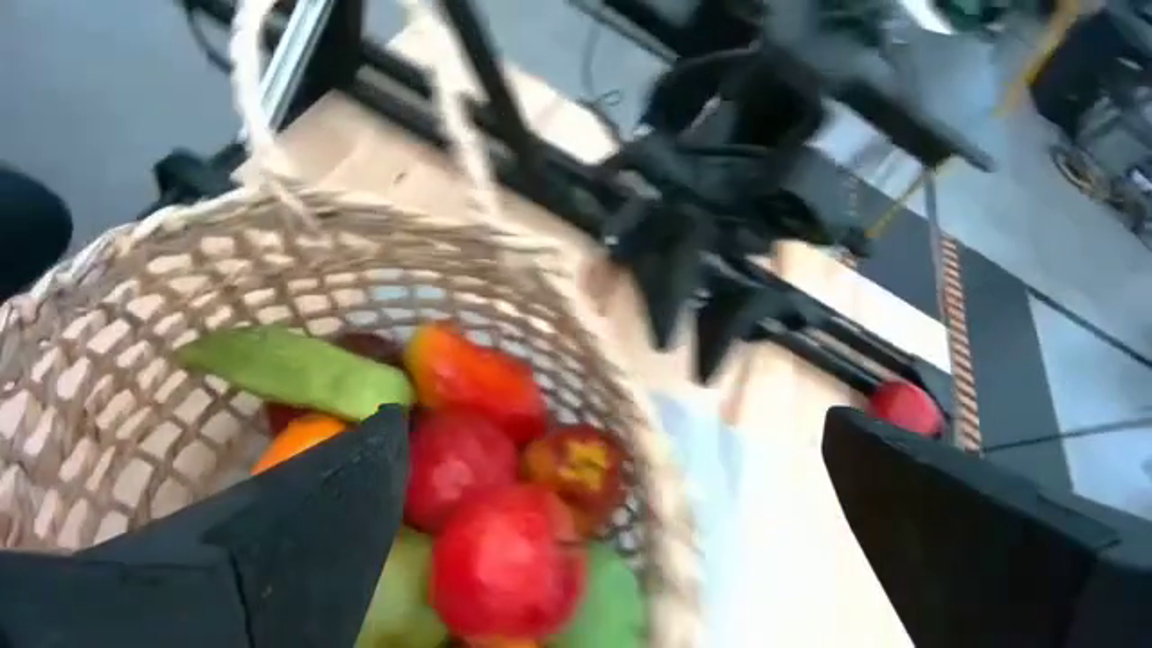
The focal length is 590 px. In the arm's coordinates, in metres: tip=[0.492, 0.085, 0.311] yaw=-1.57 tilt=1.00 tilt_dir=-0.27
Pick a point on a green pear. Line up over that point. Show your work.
Green pear: at (402, 621)
Where the gripper would land: (415, 607)
Gap right in the picture ≈ -0.005 m
Gap up in the picture ≈ -0.007 m
Picture right, in the arm's axes = (cos(yaw), sin(yaw)) = (cos(-1.57), sin(-1.57)) = (0.001, -1.000)
Picture up, in the arm's axes = (-sin(yaw), cos(yaw)) = (1.000, 0.001)
Move = gap right · picture right + gap up · picture up = -0.005 · (0.001, -1.000) + (-0.007) · (1.000, 0.001) = (-0.007, 0.005) m
Target = tip + move = (0.492, 0.085) + (-0.007, 0.005) = (0.485, 0.090) m
Length of the move = √((-0.007)² + 0.005²) = 0.009 m
Lined up to begin with (within 0.02 m)? 0.009 < 0.02, so yes
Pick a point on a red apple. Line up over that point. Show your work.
Red apple: at (510, 558)
Where the gripper would land: (415, 607)
Gap right in the picture ≈ 0.036 m
Gap up in the picture ≈ 0.018 m
Picture right, in the arm's axes = (cos(yaw), sin(yaw)) = (cos(-1.57), sin(-1.57)) = (0.001, -1.000)
Picture up, in the arm's axes = (-sin(yaw), cos(yaw)) = (1.000, 0.001)
Move = gap right · picture right + gap up · picture up = 0.036 · (0.001, -1.000) + 0.018 · (1.000, 0.001) = (0.018, -0.036) m
Target = tip + move = (0.492, 0.085) + (0.018, -0.036) = (0.510, 0.049) m
Length of the move = √(0.018² + (-0.036)²) = 0.040 m
Lined up to begin with (within 0.02 m)? 0.040 ≥ 0.02, so no
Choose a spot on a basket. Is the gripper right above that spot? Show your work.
Basket: at (130, 434)
Where the gripper would land: (415, 607)
Gap right in the picture ≈ -0.151 m
Gap up in the picture ≈ 0.072 m
Picture right, in the arm's axes = (cos(yaw), sin(yaw)) = (cos(-1.57), sin(-1.57)) = (0.001, -1.000)
Picture up, in the arm's axes = (-sin(yaw), cos(yaw)) = (1.000, 0.001)
Move = gap right · picture right + gap up · picture up = -0.151 · (0.001, -1.000) + 0.072 · (1.000, 0.001) = (0.072, 0.151) m
Target = tip + move = (0.492, 0.085) + (0.072, 0.151) = (0.564, 0.236) m
Length of the move = √(0.072² + 0.151²) = 0.167 m
Lined up (within 0.02 m)? 0.167 ≥ 0.02, so no
